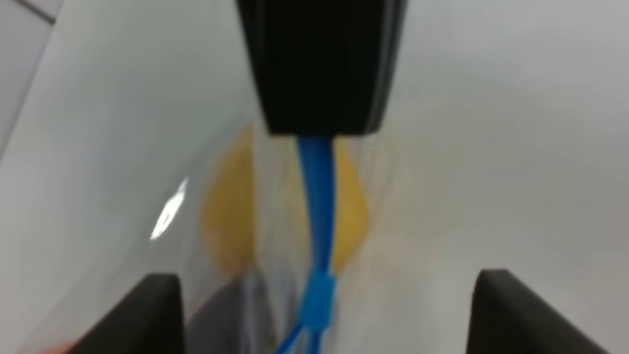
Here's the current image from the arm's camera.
Q1. Is the gripper going to be short of the yellow pear at <228, 207> even after moving 0.13 m in the direction it points? Answer yes or no.
A1. yes

Q2. Left or right: which way must the jaws travel to line up with the yellow pear at <228, 207>?
A2. left

